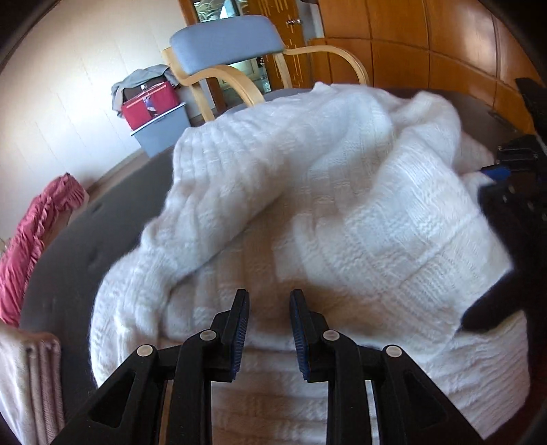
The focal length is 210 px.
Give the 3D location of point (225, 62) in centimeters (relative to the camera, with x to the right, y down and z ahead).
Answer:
(-15.9, -64.1, 56.6)

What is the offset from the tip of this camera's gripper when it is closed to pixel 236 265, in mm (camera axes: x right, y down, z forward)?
(-22, -15, 13)

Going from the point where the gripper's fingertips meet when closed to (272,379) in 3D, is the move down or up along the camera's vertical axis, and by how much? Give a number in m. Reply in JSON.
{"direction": "down", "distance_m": 0.044}

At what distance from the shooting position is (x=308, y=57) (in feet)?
4.481

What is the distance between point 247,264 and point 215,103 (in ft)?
8.195

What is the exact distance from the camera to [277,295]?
0.125 metres

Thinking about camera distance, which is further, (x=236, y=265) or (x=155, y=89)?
(x=155, y=89)

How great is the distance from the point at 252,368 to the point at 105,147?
8.444 ft

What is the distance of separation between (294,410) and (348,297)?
0.073 metres

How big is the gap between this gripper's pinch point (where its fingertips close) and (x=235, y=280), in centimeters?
2.3

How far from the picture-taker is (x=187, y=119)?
1693 millimetres

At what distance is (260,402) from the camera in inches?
3.52

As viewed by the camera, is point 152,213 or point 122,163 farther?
point 122,163

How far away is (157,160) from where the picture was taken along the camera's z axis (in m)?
0.349

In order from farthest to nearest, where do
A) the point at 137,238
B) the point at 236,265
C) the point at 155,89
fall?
the point at 155,89 → the point at 137,238 → the point at 236,265

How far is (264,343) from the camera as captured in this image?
109mm

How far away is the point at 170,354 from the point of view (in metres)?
0.068

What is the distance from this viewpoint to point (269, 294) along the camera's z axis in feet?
0.413

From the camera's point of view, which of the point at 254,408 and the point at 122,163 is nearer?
the point at 254,408

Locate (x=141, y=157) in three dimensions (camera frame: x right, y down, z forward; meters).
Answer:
(-1.363, -0.848, 1.838)

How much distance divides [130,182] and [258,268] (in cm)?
34.3

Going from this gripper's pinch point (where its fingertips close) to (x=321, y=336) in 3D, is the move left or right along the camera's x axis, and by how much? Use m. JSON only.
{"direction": "right", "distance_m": 0.024}

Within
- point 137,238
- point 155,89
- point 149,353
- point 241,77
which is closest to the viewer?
point 149,353

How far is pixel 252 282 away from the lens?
0.133m

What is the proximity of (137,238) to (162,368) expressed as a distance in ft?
0.672

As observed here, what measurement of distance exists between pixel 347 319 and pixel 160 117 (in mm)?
2059

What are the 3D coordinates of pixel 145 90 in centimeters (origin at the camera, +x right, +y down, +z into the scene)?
(-106.9, -126.8, 125.9)
